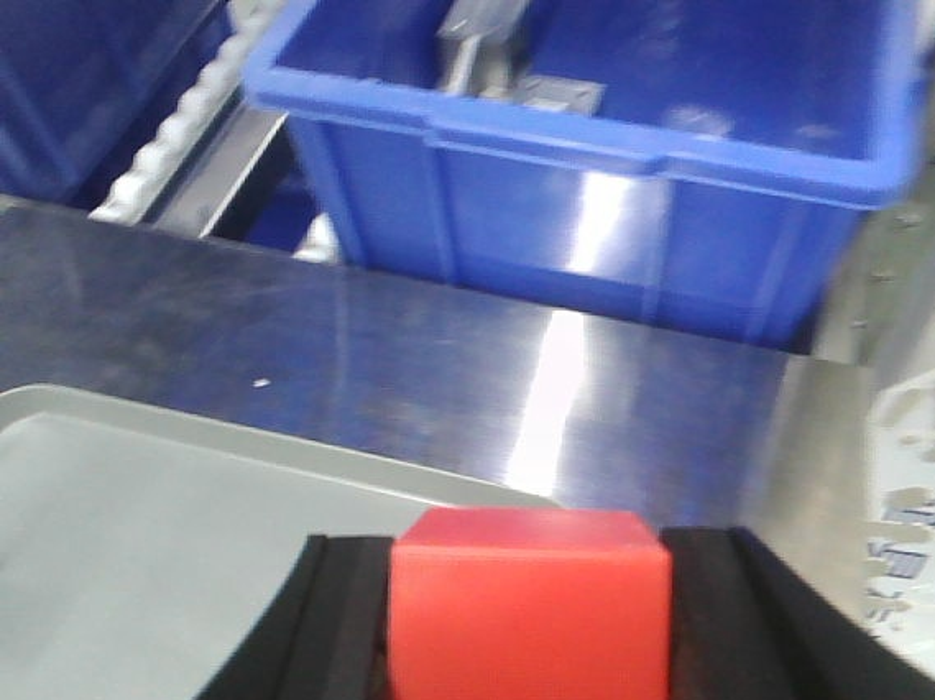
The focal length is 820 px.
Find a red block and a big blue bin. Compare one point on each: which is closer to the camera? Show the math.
Red block: pixel (528, 640), depth ≈ 9.4 cm
Big blue bin: pixel (699, 206), depth ≈ 43.4 cm
Comparison: 9.4 < 43.4
Closer to the camera: red block
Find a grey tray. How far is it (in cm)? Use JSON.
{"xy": [155, 525], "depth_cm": 41.0}
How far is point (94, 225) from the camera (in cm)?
56.8
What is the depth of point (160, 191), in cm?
63.7
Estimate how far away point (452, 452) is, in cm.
44.4
